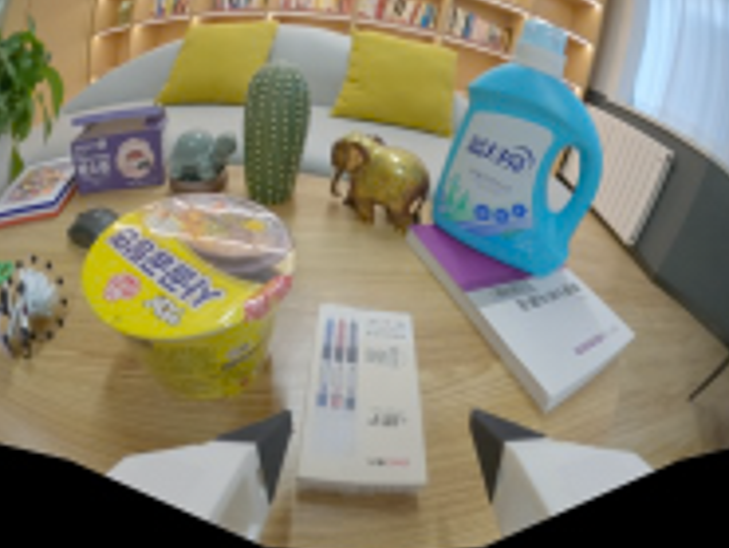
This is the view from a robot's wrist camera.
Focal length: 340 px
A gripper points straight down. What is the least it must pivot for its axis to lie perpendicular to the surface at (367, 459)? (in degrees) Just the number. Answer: 1
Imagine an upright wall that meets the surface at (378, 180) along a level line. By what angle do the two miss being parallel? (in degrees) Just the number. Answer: 15
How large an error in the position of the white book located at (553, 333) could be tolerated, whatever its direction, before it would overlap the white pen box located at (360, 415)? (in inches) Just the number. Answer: 3.0
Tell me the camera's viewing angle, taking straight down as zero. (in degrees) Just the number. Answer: 52
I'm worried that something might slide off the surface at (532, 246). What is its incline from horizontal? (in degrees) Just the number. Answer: 74
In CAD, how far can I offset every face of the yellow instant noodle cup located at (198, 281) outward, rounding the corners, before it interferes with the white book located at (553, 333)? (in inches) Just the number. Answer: 7.0
